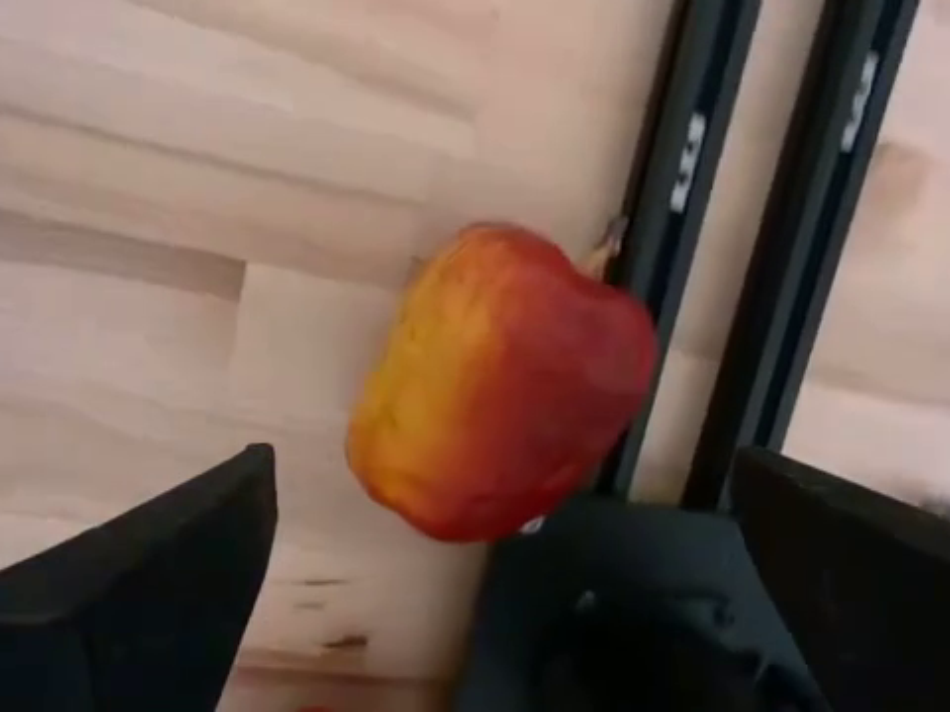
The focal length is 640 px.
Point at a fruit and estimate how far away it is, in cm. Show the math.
Location: (505, 392)
Edge pixels: (406, 519), (577, 269)
Size in pixels = √((577 - 406)² + (519 - 269)²) = 303 px
Real size ≈ 7.6 cm
Distance from the camera = focal length · real size / size in pixels = 640 · 7.6 / 303 = 16.1 cm
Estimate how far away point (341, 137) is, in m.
0.200
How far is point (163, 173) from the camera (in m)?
0.191
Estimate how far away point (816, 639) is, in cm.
8.7
